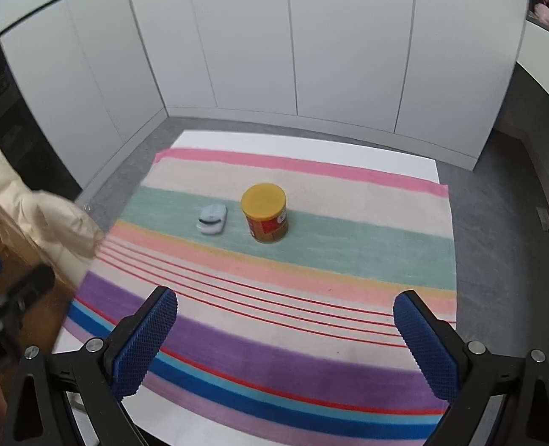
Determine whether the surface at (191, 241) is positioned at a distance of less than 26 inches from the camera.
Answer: Yes
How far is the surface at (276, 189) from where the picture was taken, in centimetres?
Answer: ~33.2 centimetres
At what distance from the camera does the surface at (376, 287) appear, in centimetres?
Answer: ~30.3 centimetres
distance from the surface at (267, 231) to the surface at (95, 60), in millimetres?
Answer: ~1325 millimetres
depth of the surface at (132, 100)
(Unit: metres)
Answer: ~1.214 metres
